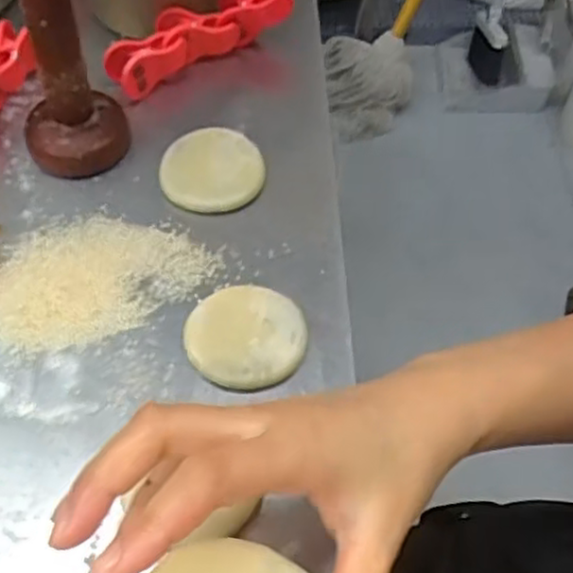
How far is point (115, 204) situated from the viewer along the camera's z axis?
47.0 centimetres

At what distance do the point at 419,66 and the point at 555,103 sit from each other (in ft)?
1.06

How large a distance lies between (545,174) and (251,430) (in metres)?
1.56

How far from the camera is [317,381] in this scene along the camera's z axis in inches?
15.64

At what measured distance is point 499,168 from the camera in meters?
1.68

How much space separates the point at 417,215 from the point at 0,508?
1380 mm

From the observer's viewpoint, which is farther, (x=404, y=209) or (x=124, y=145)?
(x=404, y=209)

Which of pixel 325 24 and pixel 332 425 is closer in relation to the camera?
pixel 332 425

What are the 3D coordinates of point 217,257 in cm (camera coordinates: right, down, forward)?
(-4.3, -1.8, 44.5)

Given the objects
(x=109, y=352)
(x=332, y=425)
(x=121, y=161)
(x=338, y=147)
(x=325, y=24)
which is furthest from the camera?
(x=325, y=24)

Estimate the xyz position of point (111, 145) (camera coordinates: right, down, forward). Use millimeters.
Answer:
(-118, -95, 482)

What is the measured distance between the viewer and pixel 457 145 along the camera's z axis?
1.68 metres

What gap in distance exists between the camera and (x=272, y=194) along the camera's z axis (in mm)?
478

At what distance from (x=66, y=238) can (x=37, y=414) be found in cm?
12.2

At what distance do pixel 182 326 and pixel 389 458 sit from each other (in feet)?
0.61

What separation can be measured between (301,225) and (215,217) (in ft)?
0.18

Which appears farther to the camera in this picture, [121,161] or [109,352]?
[121,161]

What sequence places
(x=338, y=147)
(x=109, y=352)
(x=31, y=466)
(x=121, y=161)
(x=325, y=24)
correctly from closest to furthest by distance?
(x=31, y=466) → (x=109, y=352) → (x=121, y=161) → (x=338, y=147) → (x=325, y=24)

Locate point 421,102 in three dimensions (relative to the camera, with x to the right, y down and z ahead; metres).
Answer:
(0.297, -0.407, 1.644)

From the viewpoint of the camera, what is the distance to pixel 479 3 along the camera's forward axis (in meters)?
1.87

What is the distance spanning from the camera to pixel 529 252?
164.3 cm

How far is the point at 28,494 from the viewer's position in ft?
1.16

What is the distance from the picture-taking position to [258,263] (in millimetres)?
444
